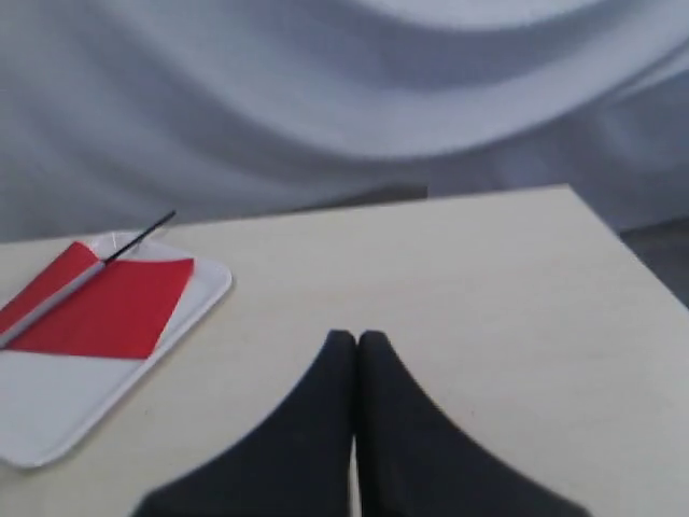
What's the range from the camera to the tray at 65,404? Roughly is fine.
441mm

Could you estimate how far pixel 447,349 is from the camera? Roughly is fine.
483mm

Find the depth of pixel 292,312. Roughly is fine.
518mm

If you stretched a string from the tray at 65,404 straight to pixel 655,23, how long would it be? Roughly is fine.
1043mm

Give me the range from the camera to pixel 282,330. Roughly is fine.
502mm

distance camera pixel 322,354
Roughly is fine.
102mm

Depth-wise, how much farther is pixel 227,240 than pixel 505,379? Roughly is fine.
143mm

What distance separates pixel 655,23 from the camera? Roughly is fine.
928mm

